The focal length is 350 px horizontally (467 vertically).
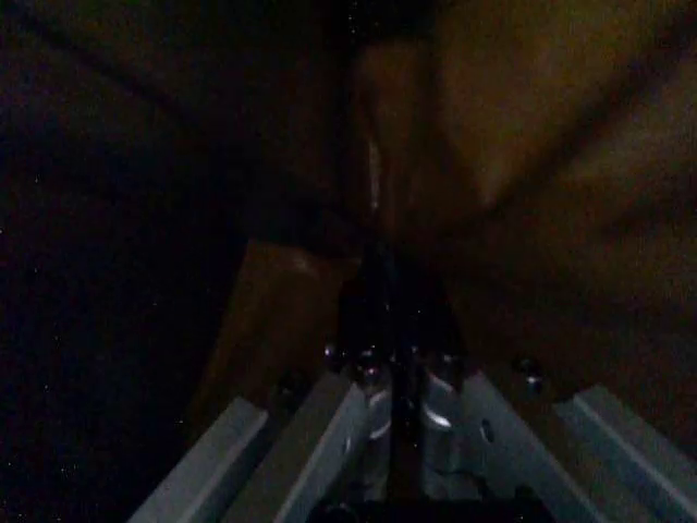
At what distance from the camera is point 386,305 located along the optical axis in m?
0.106
